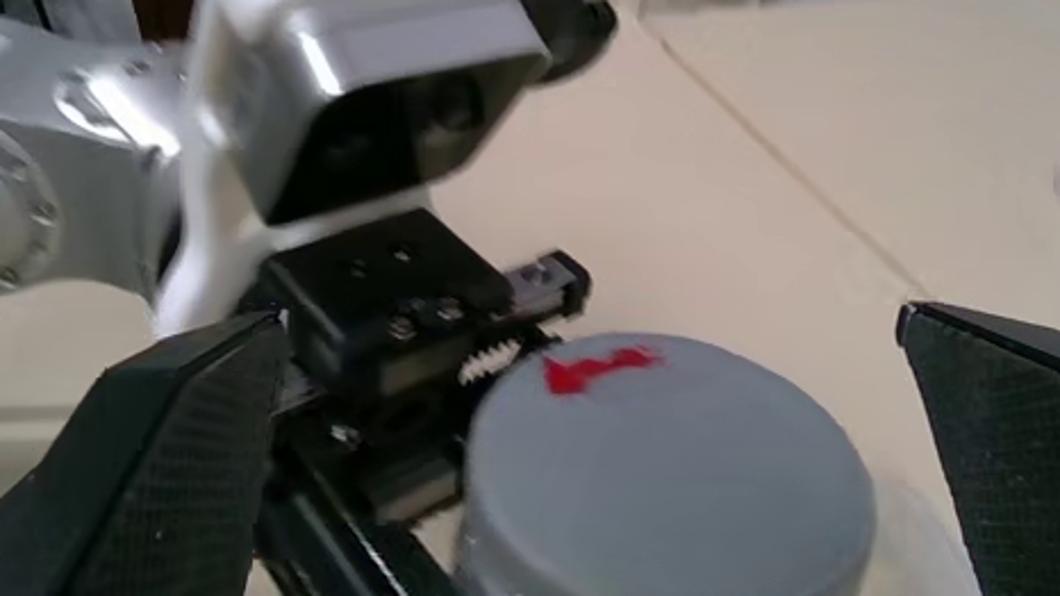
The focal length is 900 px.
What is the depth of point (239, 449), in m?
0.085
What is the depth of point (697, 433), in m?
0.099
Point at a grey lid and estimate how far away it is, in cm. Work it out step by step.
Position in the image: (672, 508)
Endpoints: (467, 507), (872, 507)
Size in pixels = 872 - 467 = 405 px
True size: about 4.3 cm
Depth = focal length * true size / size in pixels = 900 * 4.3 / 405 = 9.6 cm
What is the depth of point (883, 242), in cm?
43.6
